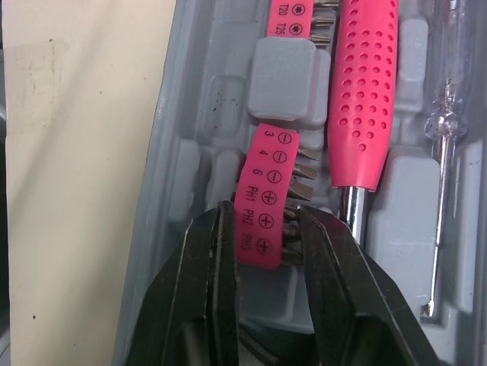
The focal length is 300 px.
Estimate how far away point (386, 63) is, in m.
0.099
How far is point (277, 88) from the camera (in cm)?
10.2
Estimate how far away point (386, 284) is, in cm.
6.5
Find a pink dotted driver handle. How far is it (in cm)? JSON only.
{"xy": [364, 99], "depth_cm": 9.7}
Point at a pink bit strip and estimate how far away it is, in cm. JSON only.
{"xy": [265, 206], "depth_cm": 9.5}
